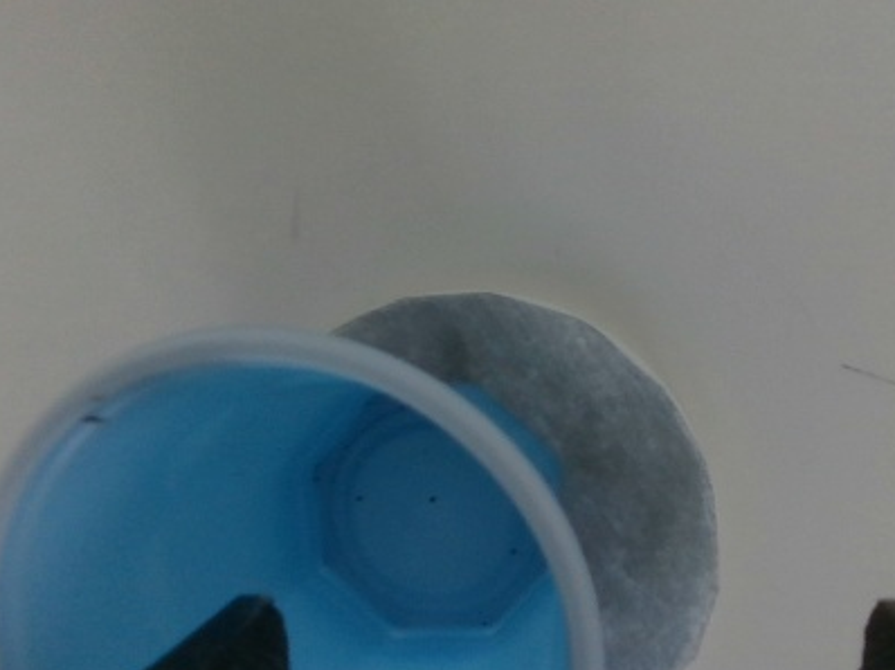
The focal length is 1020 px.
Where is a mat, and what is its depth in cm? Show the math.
Position in the image: (639, 493)
Edge pixels: (456, 295), (694, 655)
Size in pixels = sqrt((694 - 456)^2 + (655 - 295)^2) = 432 px
Physical size: about 8.1 cm
Distance = focal length * physical size / size in pixels = 1020 * 8.1 / 432 = 19.1 cm
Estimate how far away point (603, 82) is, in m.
0.178
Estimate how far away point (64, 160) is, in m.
0.188
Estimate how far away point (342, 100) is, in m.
0.181
